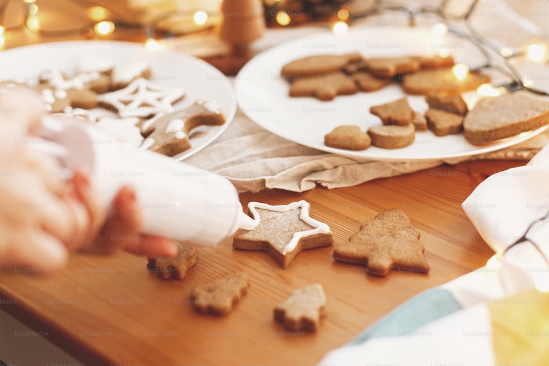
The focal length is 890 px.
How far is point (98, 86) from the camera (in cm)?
74.7
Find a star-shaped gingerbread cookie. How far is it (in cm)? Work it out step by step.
Location: (283, 231)
Edge pixels: (234, 237), (330, 231)
Apparent span = √((330 - 234)² + (237 - 231)²) = 96 px
Physical span ≈ 6.3 cm
Distance from the camera = focal length × physical span / apparent span = 890 × 6.3 / 96 = 58.4 cm
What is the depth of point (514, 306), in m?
0.53
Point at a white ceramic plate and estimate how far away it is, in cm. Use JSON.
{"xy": [356, 109], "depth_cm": 74.4}
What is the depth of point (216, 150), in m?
0.69
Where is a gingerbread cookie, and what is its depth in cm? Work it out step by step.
Location: (385, 246)
Edge pixels: (335, 247), (421, 244)
Apparent span = √((421 - 335)² + (247 - 244)²) = 86 px
Physical span ≈ 5.6 cm
Distance from the camera = focal length × physical span / apparent span = 890 × 5.6 / 86 = 58.0 cm
